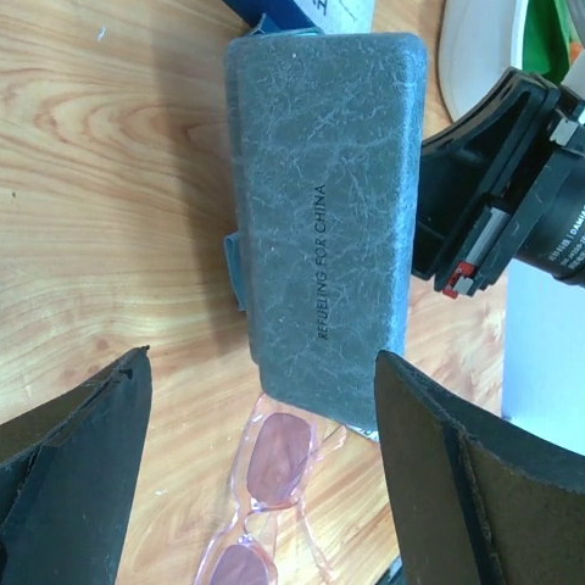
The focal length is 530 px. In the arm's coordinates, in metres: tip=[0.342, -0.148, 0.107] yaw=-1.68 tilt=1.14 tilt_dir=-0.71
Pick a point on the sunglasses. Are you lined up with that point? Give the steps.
Sunglasses: pixel (277, 455)
Going straight down, the gripper lands at: (66, 330)
Offset right in the picture: about 0.151 m
Offset up in the picture: about -0.092 m
Picture right, in the arm's axes = (cos(yaw), sin(yaw)) = (cos(-1.68), sin(-1.68)) = (-0.109, -0.994)
Picture up, in the arm's axes = (-sin(yaw), cos(yaw)) = (0.994, -0.109)
Move = offset right * picture right + offset up * picture up = 0.151 * (-0.109, -0.994) + (-0.092) * (0.994, -0.109) = (-0.108, -0.140) m
New position = tip + move = (0.342, -0.148) + (-0.108, -0.140) = (0.234, -0.288) m
Distance to move = sqrt((-0.108)^2 + (-0.140)^2) = 0.177 m
Lined up (within 0.02 m)? 0.177 >= 0.02, so no
